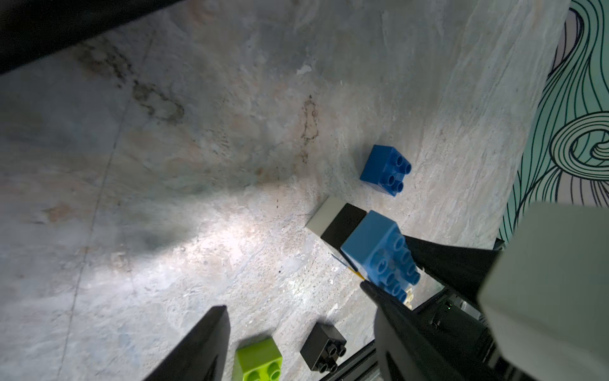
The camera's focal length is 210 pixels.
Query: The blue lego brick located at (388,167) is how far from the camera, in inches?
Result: ~6.9 in
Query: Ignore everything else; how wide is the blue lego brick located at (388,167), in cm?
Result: ~3.5 cm
